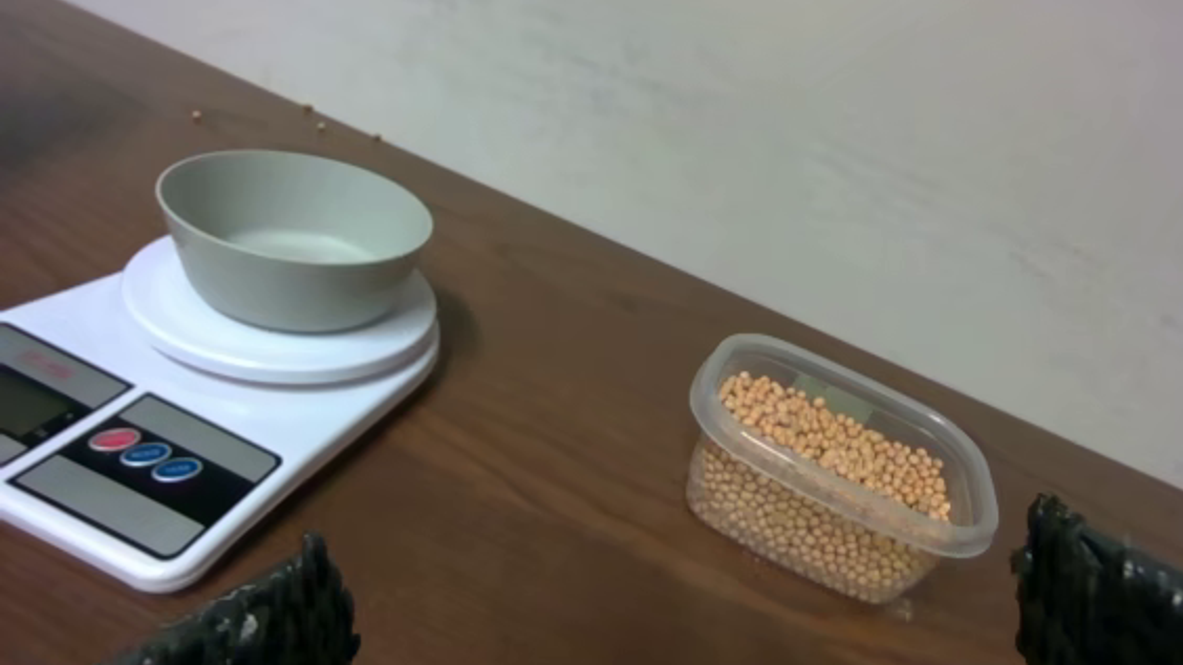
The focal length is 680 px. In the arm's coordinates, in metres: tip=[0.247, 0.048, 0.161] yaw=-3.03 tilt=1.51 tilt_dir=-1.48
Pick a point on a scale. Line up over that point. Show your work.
Scale: at (179, 412)
Where the gripper would land: below the image
Offset right in the image ≈ -0.164 m
Offset up in the image ≈ 0.164 m
Image right, in the arm's axes = (cos(yaw), sin(yaw)) = (cos(-3.03), sin(-3.03)) = (-0.994, -0.111)
Image up, in the arm's axes = (-sin(yaw), cos(yaw)) = (0.111, -0.994)
Move = offset right × image right + offset up × image up = -0.164 × (-0.994, -0.111) + 0.164 × (0.111, -0.994) = (0.181, -0.145) m
Goal = tip + move = (0.247, 0.048) + (0.181, -0.145) = (0.428, -0.097) m
Distance to move = √(0.181² + (-0.145)²) = 0.232 m
Lined up to begin with (within 0.02 m)? 0.232 ≥ 0.02, so no
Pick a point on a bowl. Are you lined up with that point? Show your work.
Bowl: at (300, 233)
Where the gripper would land: below the image
Offset right in the image ≈ -0.178 m
Offset up in the image ≈ 0.294 m
Image right, in the arm's axes = (cos(yaw), sin(yaw)) = (cos(-3.03), sin(-3.03)) = (-0.994, -0.111)
Image up, in the arm's axes = (-sin(yaw), cos(yaw)) = (0.111, -0.994)
Move = offset right × image right + offset up × image up = -0.178 × (-0.994, -0.111) + 0.294 × (0.111, -0.994) = (0.210, -0.272) m
Goal = tip + move = (0.247, 0.048) + (0.210, -0.272) = (0.457, -0.224) m
Distance to move = √(0.210² + (-0.272)²) = 0.344 m
Lined up (within 0.02 m)? 0.344 ≥ 0.02, so no
